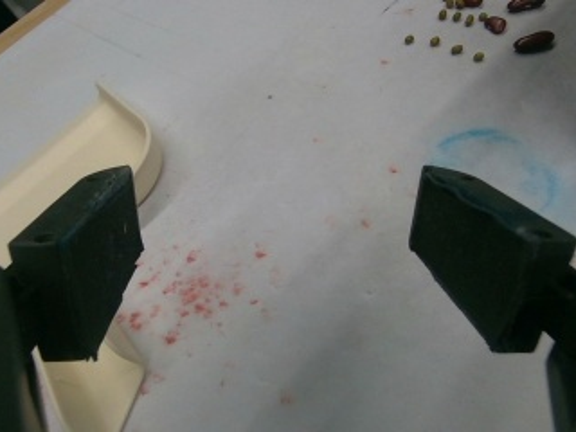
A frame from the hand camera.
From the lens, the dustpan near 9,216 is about 8.4 in away.
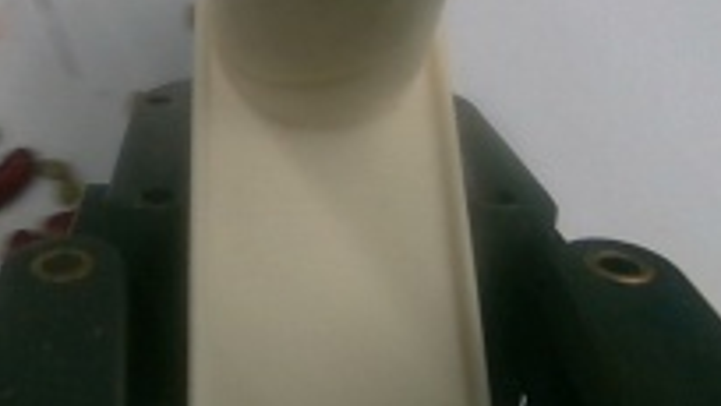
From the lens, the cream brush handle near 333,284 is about 3.1 in away.
